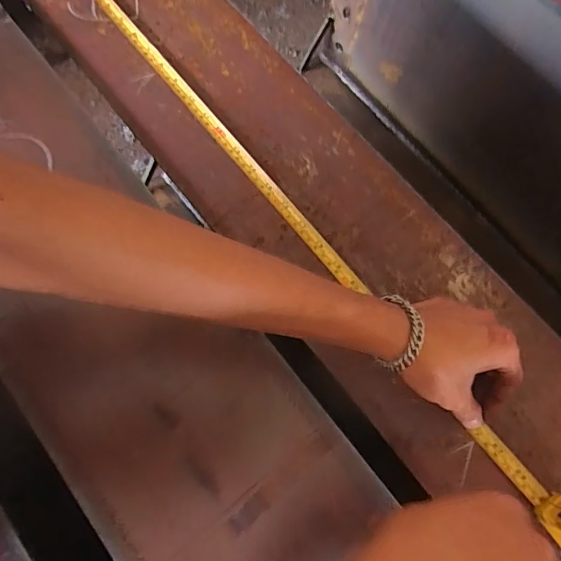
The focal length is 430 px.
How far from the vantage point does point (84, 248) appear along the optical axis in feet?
0.676

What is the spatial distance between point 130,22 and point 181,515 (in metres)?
0.475

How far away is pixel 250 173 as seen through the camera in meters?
0.422

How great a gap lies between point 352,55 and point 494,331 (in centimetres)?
92.3

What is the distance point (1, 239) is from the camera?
0.193 metres

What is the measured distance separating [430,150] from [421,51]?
0.228 meters

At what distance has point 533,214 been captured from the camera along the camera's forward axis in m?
0.905

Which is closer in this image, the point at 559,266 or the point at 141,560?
the point at 141,560

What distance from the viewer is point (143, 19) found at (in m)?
0.453

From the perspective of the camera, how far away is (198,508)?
322 mm

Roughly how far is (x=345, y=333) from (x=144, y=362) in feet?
0.574

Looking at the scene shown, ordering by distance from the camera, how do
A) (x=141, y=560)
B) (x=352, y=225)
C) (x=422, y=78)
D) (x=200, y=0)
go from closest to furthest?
1. (x=141, y=560)
2. (x=352, y=225)
3. (x=200, y=0)
4. (x=422, y=78)

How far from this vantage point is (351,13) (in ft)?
3.048

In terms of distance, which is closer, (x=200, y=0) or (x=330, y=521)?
(x=330, y=521)

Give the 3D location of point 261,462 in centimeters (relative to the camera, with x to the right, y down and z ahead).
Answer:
(-1.4, 14.0, 33.7)

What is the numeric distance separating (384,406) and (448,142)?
781 mm

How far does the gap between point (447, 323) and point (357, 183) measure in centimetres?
17.2

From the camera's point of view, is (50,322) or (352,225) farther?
(352,225)

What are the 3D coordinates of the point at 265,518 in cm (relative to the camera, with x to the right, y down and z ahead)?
(-1.1, 17.5, 32.3)

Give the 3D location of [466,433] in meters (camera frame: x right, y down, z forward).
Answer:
(0.157, 0.128, 0.365)

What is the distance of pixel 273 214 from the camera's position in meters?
0.410

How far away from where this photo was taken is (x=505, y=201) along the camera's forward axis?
93.8cm

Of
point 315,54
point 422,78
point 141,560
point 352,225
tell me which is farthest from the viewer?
point 315,54
